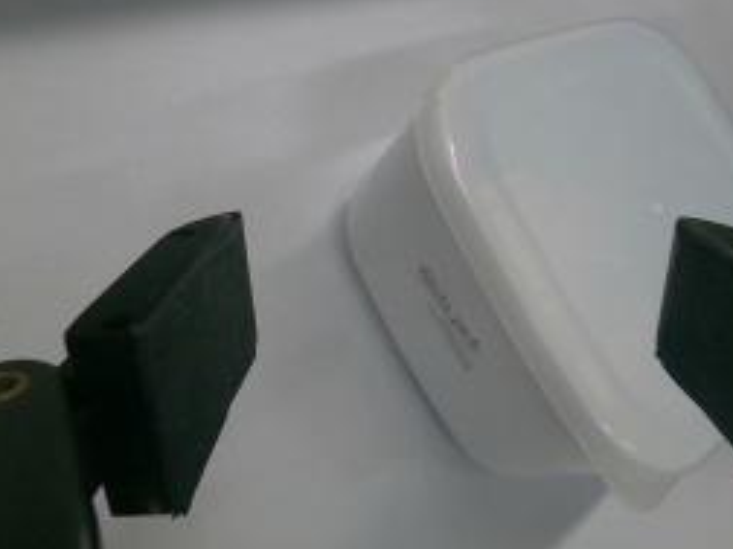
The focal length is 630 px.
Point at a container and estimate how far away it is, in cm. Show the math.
Location: (571, 216)
Edge pixels: (456, 66), (705, 458)
Apparent size = sqrt((705 - 456)^2 + (458 - 66)^2) = 464 px
Real size: about 10.7 cm
Distance = focal length * real size / apparent size = 630 * 10.7 / 464 = 14.5 cm
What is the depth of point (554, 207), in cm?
14.8
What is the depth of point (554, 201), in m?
0.15
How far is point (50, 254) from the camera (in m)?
0.15
